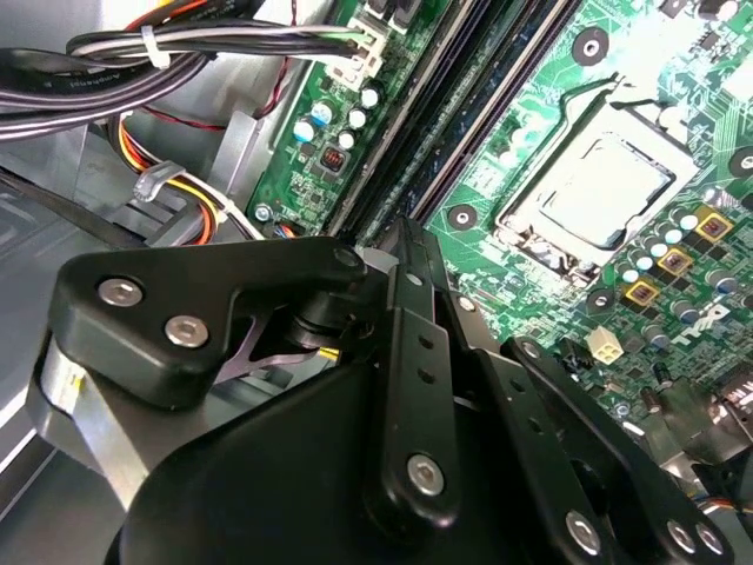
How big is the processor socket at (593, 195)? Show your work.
True size ≈ 7.3 cm
Opposite edges: (550, 267), (651, 103)
Size in the image = sqrt((651 - 550)^2 + (267 - 103)^2) = 193 px
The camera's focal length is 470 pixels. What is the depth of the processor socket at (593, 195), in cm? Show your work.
Depth = focal length * true size / size in the image = 470 * 7.3 / 193 = 17.8 cm
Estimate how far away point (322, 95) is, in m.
0.172
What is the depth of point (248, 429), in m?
0.066
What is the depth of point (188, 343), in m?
0.071
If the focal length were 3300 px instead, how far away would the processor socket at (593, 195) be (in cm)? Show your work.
Depth = focal length * true size / size in the image = 3300 * 7.3 / 193 = 124.8 cm
